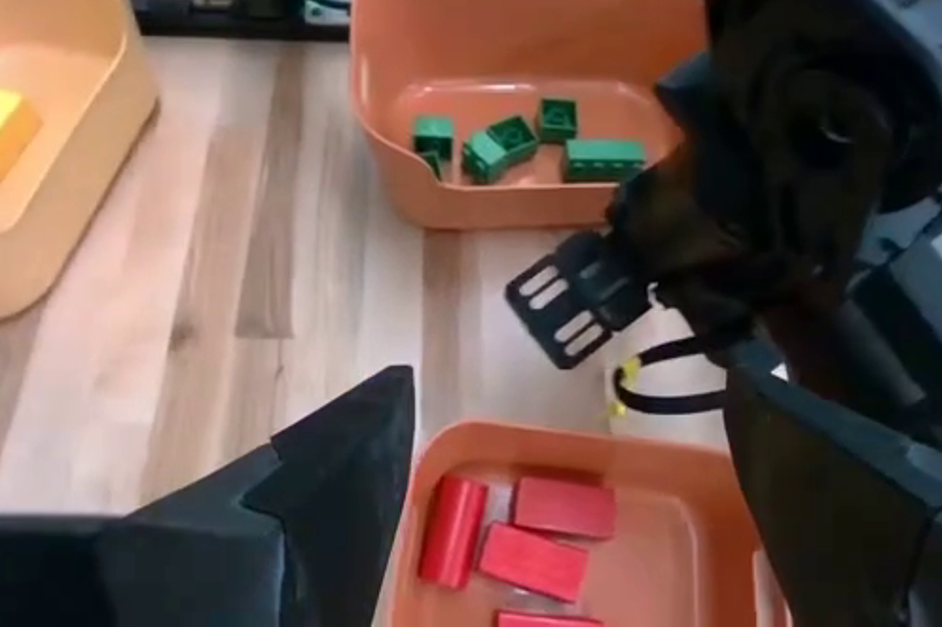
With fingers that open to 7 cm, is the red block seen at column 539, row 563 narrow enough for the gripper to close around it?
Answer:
Yes
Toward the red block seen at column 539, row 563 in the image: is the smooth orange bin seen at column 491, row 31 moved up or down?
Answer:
Down
